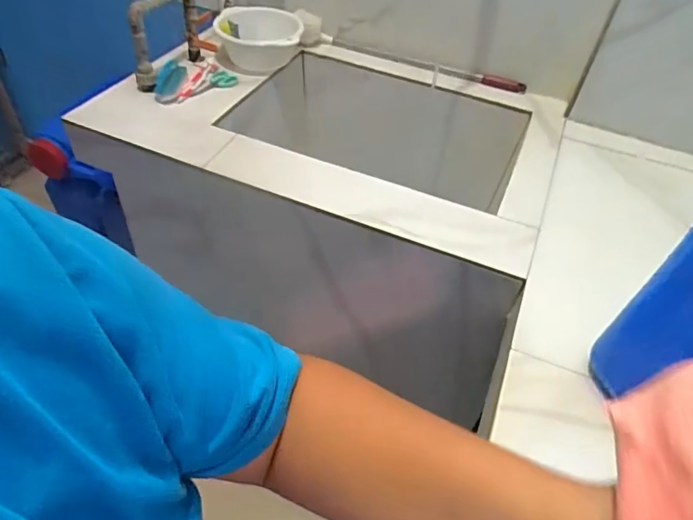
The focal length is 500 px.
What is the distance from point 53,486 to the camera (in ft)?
0.616

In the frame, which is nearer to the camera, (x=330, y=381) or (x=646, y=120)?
(x=330, y=381)

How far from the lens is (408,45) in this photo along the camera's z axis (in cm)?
122.7

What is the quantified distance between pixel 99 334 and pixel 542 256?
73.2 centimetres

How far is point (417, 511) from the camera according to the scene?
273 millimetres

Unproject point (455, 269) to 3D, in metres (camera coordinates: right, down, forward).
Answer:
(0.179, 0.016, 0.819)

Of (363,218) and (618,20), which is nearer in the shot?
(363,218)

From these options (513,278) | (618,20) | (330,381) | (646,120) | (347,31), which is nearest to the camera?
(330,381)

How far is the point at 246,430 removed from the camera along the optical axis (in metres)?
0.296

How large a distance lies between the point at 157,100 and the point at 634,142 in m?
0.999

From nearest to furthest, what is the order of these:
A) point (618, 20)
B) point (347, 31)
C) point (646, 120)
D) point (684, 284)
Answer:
point (684, 284) < point (618, 20) < point (646, 120) < point (347, 31)

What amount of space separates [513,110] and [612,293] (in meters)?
0.529

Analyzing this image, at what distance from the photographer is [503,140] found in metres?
1.165

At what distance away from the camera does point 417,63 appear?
1226mm

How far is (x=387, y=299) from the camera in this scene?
90.3 cm

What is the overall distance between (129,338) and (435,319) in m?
0.730

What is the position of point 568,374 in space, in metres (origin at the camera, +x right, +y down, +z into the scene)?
(0.300, 0.157, 0.675)

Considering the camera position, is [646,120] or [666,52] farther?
[646,120]

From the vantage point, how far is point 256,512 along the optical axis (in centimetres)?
162.9

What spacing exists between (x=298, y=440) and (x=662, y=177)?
93.6cm

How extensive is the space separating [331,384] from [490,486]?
0.120 metres

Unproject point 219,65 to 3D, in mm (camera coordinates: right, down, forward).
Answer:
(-304, -462, 1198)

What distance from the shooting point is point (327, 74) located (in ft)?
4.065
